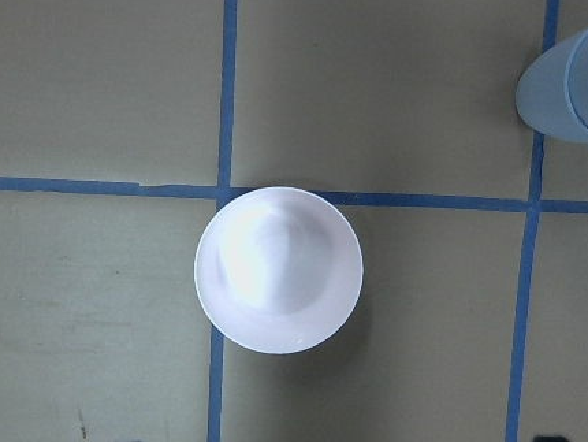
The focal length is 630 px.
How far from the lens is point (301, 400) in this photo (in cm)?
50.3

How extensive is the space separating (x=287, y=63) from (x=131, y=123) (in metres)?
0.12

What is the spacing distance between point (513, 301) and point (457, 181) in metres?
0.11

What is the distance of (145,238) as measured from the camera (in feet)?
1.59

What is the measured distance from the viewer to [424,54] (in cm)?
48.0

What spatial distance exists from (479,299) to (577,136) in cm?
15.3

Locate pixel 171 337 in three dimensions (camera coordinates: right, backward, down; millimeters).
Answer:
(-96, -493, 91)

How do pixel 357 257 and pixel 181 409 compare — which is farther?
pixel 181 409

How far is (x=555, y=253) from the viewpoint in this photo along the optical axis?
1.642 ft

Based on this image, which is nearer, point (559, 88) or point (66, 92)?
point (559, 88)

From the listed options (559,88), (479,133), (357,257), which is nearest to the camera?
(559,88)

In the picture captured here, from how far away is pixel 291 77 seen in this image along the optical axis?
477 millimetres

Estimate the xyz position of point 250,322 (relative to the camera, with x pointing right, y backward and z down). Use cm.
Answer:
(-3.2, -47.6, 7.6)

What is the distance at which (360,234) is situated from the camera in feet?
1.61

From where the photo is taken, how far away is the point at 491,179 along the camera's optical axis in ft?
1.61

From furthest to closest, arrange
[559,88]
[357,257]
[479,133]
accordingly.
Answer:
[479,133], [357,257], [559,88]

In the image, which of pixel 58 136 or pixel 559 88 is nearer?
pixel 559 88

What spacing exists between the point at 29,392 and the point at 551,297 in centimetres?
41.7

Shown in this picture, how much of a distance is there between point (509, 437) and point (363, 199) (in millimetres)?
228

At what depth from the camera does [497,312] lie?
50.3 cm

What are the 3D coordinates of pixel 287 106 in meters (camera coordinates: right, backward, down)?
(-0.005, -0.479, -0.087)

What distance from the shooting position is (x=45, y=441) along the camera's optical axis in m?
0.50

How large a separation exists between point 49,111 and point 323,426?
322 millimetres
